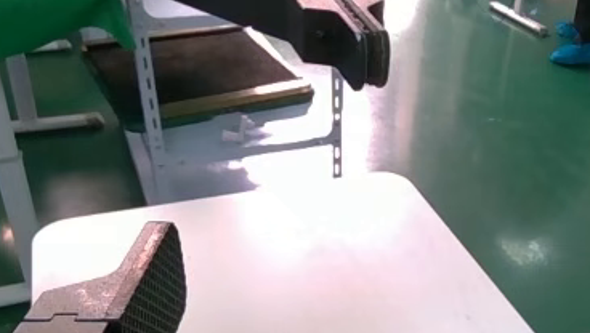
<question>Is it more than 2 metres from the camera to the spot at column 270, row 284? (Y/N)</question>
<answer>N</answer>
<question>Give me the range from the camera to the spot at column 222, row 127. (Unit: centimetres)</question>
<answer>183.7 centimetres</answer>
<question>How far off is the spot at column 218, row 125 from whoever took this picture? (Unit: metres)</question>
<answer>1.852 metres</answer>
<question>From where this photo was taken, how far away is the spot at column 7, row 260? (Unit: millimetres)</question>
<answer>1887 millimetres</answer>
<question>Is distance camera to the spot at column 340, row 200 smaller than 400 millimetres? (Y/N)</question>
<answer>N</answer>
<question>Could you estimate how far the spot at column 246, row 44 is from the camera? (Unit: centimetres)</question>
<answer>221.4 centimetres</answer>
